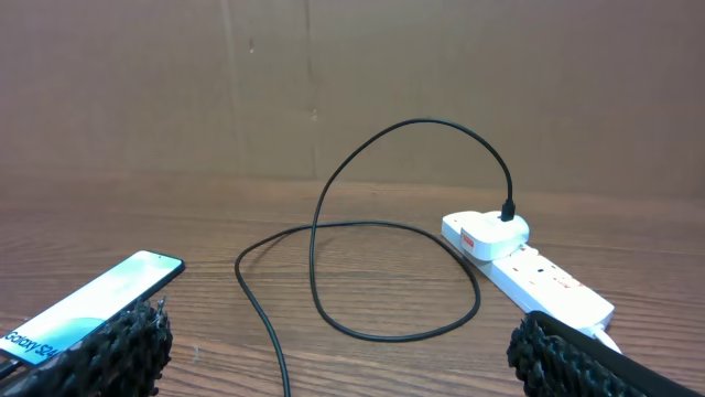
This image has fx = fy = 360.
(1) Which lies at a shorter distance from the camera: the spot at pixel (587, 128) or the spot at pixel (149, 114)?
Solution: the spot at pixel (587, 128)
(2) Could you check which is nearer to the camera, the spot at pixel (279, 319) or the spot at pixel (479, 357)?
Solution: the spot at pixel (479, 357)
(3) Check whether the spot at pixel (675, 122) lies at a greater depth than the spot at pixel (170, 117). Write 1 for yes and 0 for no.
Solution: 0
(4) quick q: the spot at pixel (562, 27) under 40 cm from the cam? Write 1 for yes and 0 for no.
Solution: 0
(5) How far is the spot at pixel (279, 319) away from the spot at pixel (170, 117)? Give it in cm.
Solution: approximately 48.3 cm
